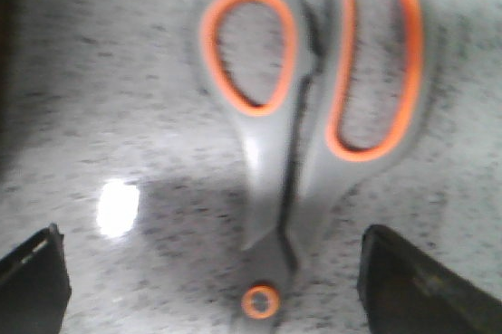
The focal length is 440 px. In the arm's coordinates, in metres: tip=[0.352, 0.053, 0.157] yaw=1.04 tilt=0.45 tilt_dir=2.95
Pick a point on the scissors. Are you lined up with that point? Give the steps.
Scissors: at (291, 201)
Going straight down, the gripper lands at: (236, 232)
Offset right in the image ≈ 0.021 m
Offset up in the image ≈ 0.012 m
Image right, in the arm's axes = (cos(yaw), sin(yaw)) = (cos(1.04), sin(1.04)) = (0.506, 0.862)
Image up, in the arm's axes = (-sin(yaw), cos(yaw)) = (-0.862, 0.506)
Move = offset right * image right + offset up * image up = 0.021 * (0.506, 0.862) + 0.012 * (-0.862, 0.506) = (0.000, 0.024) m
Target = tip + move = (0.352, 0.053) + (0.000, 0.024) = (0.352, 0.077) m
Length of the move = sqrt(0.000^2 + 0.024^2) = 0.024 m
Lined up (within 0.02 m)? 0.024 >= 0.02, so no
